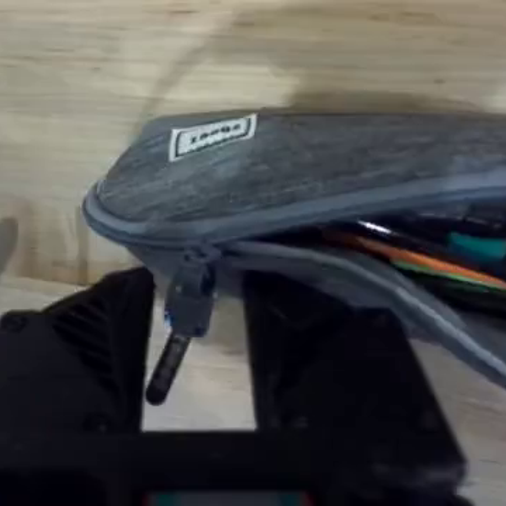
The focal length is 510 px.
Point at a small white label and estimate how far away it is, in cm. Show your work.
Pixel: (197, 138)
Edge pixels: (170, 146), (256, 121)
Apparent span = sqrt((256 - 170)^2 + (146 - 121)^2) = 90 px
Physical span: about 3.7 cm
Depth = focal length * physical span / apparent span = 510 * 3.7 / 90 = 21.0 cm
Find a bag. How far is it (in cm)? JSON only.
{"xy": [225, 180], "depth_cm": 18.0}
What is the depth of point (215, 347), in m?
0.281
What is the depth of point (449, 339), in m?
0.212
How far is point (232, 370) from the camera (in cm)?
28.2
